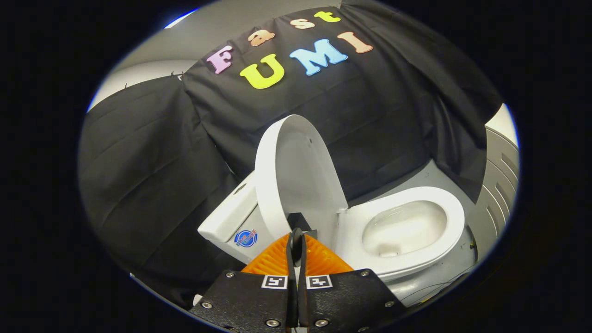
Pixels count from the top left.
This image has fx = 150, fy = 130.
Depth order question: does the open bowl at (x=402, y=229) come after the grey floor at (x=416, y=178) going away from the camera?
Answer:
No
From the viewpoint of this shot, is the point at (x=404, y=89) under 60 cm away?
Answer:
No
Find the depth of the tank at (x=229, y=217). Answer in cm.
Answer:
Roughly 26.0 cm
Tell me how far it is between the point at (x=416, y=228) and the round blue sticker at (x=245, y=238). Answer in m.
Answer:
Roughly 0.545 m
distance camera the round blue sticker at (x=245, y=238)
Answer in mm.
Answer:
Roughly 267 mm
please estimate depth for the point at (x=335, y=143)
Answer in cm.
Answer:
Roughly 103.8 cm
